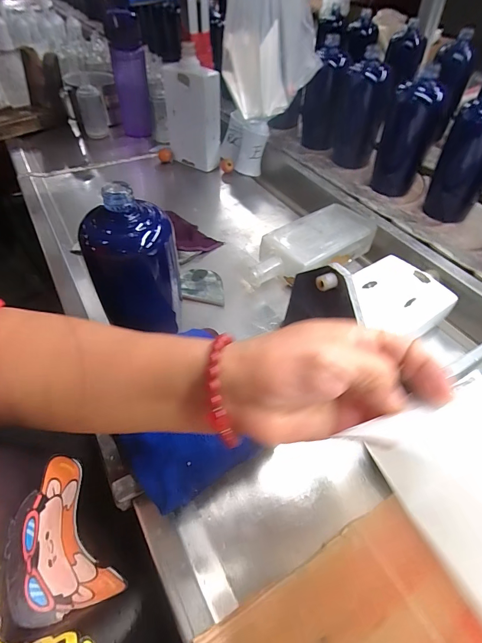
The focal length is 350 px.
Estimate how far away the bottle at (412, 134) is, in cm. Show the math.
Endpoints: (430, 75), (379, 194)
Physical size ≈ 22.2 cm
Apparent size = sqrt((430 - 379)^2 + (194 - 75)^2) = 129 px
Depth = focal length * physical size / apparent size = 350 * 22.2 / 129 = 60.2 cm
